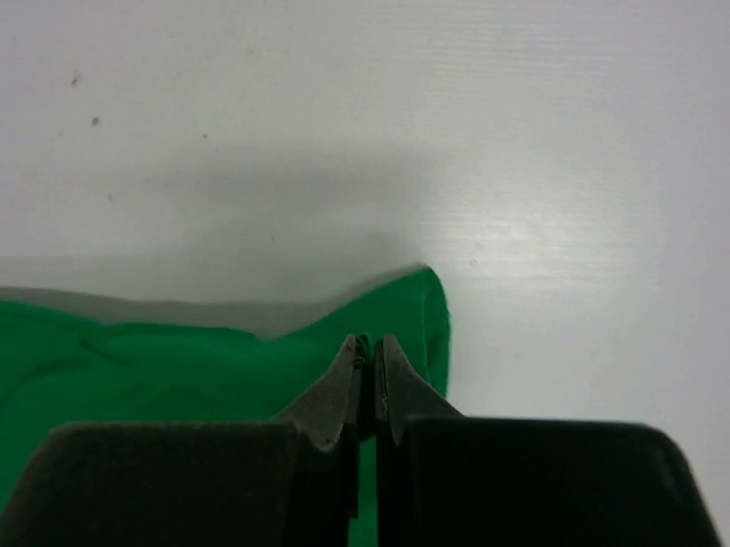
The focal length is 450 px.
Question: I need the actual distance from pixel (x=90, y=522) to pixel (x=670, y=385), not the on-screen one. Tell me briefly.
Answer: Around 322 mm.

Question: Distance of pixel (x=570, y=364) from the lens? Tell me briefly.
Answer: Estimated at 276 mm.

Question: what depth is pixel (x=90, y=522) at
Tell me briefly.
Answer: It's about 30 mm away.

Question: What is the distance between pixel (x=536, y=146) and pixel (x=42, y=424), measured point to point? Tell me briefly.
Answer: About 352 mm, straight-line.

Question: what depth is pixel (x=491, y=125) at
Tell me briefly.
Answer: Approximately 265 mm.

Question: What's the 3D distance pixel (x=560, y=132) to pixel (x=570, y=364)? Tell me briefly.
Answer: Roughly 140 mm.

